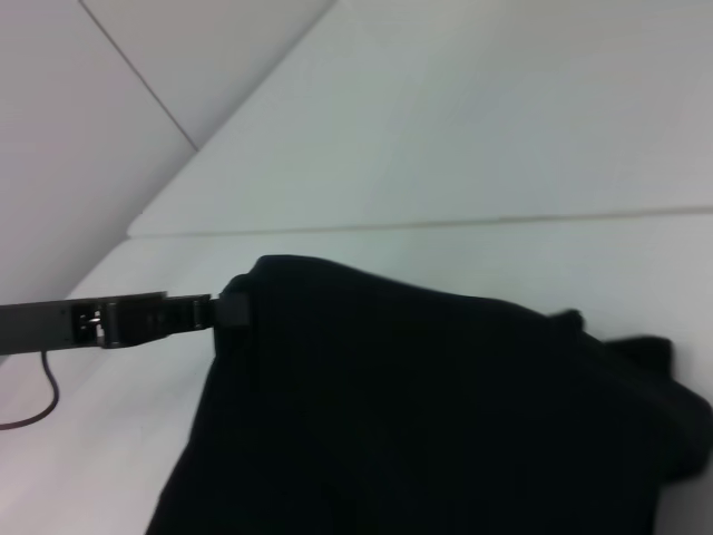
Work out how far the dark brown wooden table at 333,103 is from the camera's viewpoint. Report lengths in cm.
No dark brown wooden table in view, so I can't say.
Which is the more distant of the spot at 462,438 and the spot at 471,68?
The spot at 471,68, by depth.
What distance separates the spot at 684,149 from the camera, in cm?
Maybe 42.4 cm.
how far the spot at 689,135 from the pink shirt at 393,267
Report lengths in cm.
I can't answer that: there isn't a pink shirt in the photo.
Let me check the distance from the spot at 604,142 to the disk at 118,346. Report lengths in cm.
This photo doesn't show any disk.
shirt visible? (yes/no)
yes
